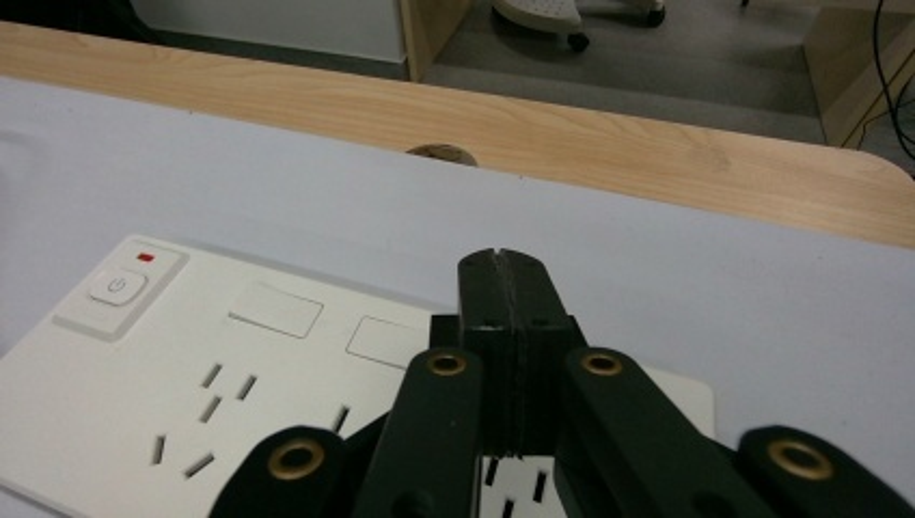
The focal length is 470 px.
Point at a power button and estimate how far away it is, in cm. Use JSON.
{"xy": [115, 285], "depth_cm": 16.3}
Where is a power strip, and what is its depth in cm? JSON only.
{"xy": [201, 350], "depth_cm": 14.8}
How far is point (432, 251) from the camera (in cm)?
20.5
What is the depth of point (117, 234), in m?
0.217
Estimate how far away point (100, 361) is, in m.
0.146
